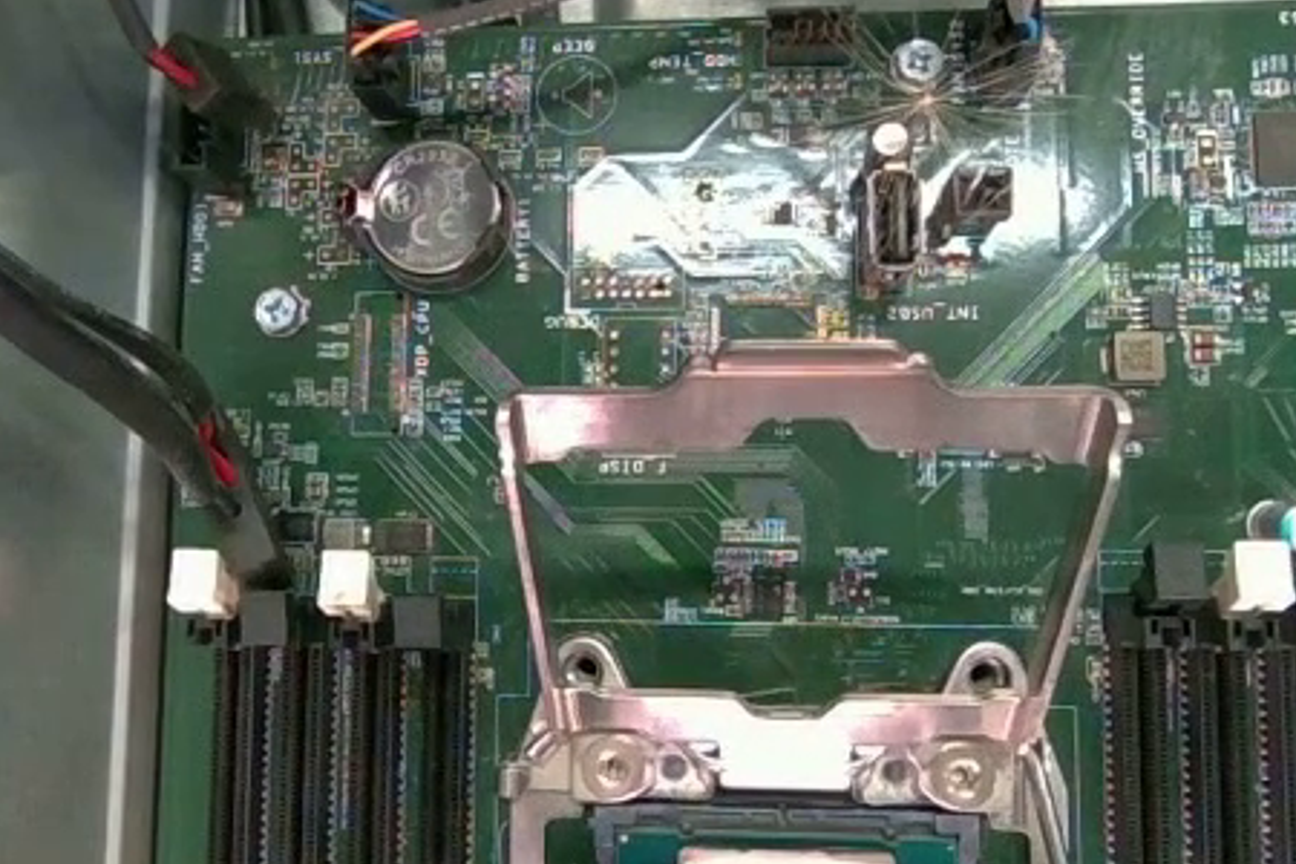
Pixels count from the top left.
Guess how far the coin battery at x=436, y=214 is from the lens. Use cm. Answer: 16.5 cm.
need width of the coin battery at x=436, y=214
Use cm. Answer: 2.1 cm.
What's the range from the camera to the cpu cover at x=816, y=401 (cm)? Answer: 11.3 cm.
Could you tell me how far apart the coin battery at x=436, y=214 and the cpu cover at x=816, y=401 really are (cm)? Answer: 7.5 cm.
